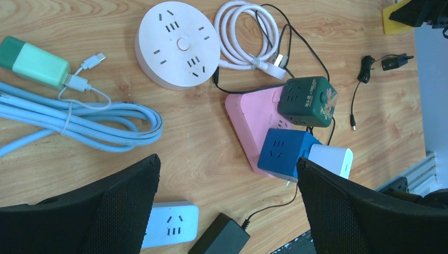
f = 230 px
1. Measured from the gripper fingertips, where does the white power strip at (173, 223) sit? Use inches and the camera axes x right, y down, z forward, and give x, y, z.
(-2.5, 3.6, 4.5)
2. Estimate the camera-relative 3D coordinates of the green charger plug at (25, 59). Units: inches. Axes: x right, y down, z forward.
(-6.6, -2.3, 7.4)
